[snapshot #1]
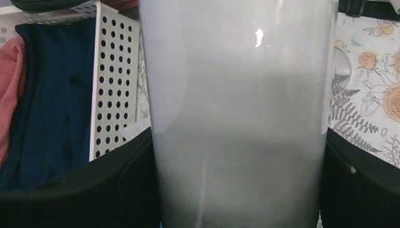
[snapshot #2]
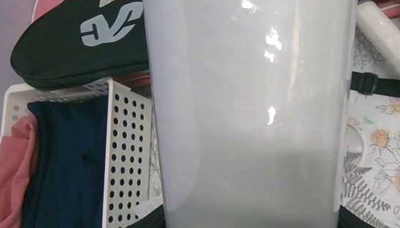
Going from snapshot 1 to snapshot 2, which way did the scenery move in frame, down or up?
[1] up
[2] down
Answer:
[2]
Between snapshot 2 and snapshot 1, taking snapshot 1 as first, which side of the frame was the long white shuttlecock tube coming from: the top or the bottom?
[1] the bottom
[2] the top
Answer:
[2]
